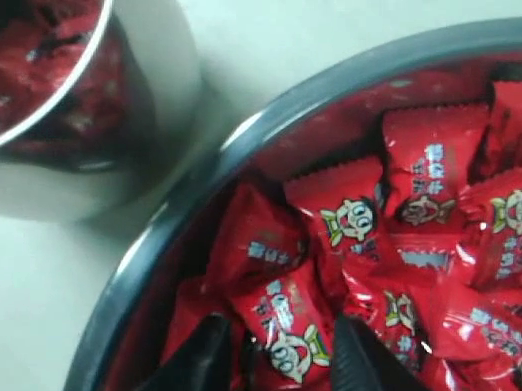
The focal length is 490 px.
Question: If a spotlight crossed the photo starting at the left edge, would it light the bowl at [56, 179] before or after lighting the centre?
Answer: before

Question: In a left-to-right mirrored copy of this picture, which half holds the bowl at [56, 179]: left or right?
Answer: right

